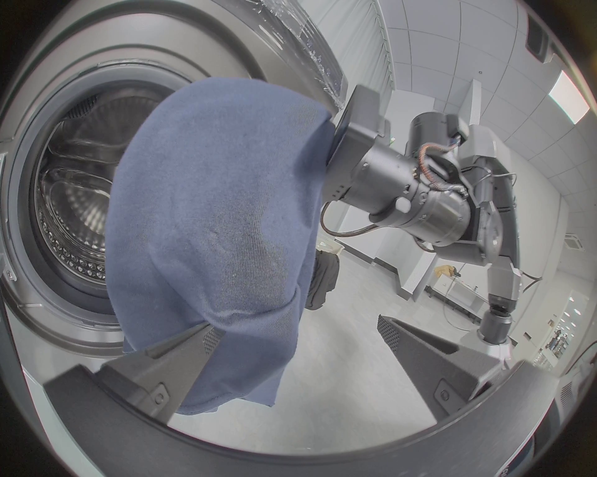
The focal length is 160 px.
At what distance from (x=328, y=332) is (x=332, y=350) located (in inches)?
4.12

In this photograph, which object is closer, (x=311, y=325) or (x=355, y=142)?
(x=355, y=142)

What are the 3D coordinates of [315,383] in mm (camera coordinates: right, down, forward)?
(60, 510, 445)

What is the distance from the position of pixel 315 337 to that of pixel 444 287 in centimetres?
243.0

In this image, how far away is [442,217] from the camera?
0.334 feet

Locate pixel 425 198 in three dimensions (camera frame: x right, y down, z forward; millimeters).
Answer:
(93, -29, 97)

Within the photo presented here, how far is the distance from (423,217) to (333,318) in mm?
878

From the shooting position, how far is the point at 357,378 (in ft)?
1.643

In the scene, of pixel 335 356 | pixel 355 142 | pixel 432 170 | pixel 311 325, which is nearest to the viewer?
pixel 355 142

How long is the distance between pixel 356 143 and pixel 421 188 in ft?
0.216

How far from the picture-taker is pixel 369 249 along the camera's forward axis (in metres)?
2.330

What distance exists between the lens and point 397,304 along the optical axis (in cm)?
132.8

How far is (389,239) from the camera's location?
243.1 cm

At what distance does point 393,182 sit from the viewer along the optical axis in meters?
0.096

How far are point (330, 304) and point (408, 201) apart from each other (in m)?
0.990

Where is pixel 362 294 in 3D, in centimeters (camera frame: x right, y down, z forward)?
(54.1, 47.6, 126.5)

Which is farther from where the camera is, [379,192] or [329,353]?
[329,353]

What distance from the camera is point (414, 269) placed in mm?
1517

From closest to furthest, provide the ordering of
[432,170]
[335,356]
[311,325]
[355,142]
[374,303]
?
[355,142] → [432,170] → [335,356] → [311,325] → [374,303]

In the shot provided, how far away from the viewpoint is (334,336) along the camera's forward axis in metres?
0.708

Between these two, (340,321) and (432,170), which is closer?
(432,170)

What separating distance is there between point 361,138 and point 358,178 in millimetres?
36

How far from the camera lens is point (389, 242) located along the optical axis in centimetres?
244.1
